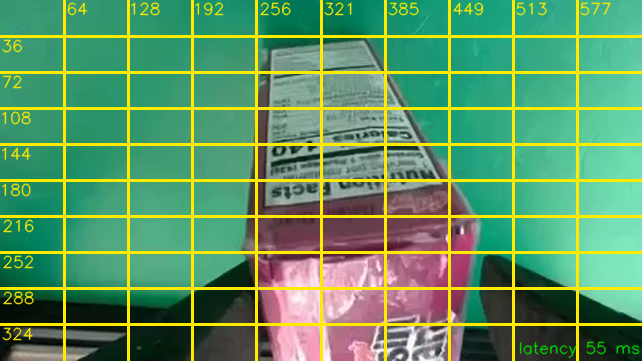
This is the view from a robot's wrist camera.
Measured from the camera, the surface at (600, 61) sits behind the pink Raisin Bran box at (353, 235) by 11.2 centimetres.
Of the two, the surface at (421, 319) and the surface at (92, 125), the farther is the surface at (92, 125).
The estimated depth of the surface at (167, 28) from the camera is 17.9 centimetres.
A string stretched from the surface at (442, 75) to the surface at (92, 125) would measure 14.9 centimetres.
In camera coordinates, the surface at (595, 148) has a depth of 21.7 centimetres.
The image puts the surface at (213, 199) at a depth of 21.7 centimetres.
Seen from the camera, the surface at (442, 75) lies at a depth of 19.4 centimetres.
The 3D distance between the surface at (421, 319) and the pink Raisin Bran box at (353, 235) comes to 2.6 centimetres.
